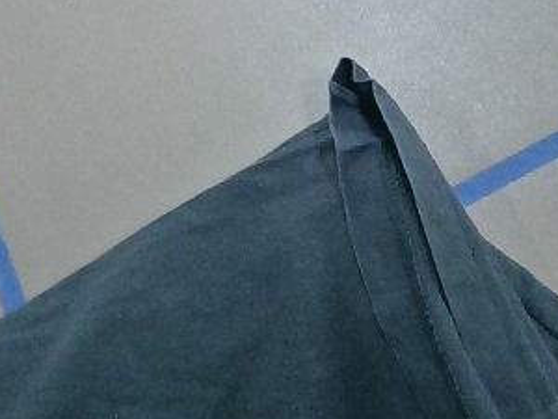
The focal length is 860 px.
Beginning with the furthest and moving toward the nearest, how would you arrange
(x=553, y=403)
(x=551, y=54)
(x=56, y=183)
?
(x=56, y=183), (x=551, y=54), (x=553, y=403)

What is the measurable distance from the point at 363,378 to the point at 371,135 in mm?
94

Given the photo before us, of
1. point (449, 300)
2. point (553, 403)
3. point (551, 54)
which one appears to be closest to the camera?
point (553, 403)

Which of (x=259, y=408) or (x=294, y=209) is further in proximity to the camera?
(x=294, y=209)

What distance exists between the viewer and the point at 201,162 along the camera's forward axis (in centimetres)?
36.8

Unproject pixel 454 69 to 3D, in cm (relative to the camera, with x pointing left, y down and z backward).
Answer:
(-7.5, -5.9, -36.1)

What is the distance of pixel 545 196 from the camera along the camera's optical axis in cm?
33.3

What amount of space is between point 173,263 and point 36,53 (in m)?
0.145

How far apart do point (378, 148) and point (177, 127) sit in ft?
0.313

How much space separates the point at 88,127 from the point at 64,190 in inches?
1.23

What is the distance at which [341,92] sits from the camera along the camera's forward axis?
13.83 inches

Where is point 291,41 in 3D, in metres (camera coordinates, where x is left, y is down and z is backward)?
(-0.005, -0.075, -0.383)

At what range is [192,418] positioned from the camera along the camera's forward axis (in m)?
0.309

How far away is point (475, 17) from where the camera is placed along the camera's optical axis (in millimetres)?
368

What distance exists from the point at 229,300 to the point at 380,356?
5.9cm

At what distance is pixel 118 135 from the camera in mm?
382

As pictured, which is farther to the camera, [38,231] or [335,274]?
[38,231]

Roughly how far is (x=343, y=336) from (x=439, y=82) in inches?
4.75

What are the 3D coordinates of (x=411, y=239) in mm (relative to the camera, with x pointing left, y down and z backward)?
(-49, 11, -315)

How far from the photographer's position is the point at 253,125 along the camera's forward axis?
0.370 m

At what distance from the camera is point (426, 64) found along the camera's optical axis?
364 millimetres

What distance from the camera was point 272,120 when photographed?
0.369 meters

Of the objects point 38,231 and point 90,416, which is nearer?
point 90,416
